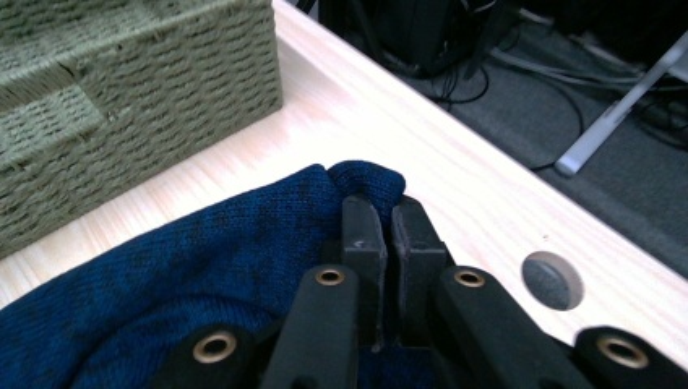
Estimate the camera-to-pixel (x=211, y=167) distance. around 323 mm
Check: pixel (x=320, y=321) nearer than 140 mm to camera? yes
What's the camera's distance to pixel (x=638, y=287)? around 283 mm
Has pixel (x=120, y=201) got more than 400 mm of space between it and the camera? no
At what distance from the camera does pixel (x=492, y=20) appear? around 1311 mm
